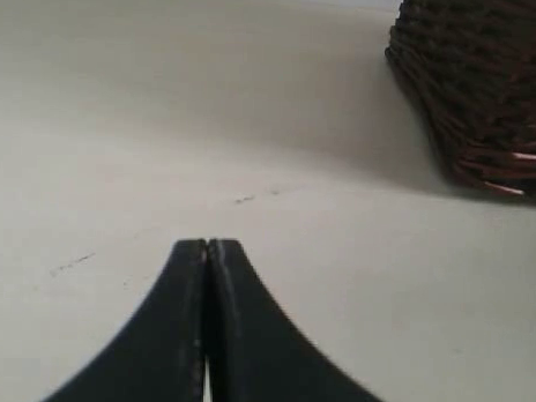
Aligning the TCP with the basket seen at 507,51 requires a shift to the right.
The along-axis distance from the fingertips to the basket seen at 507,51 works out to 26 centimeters.
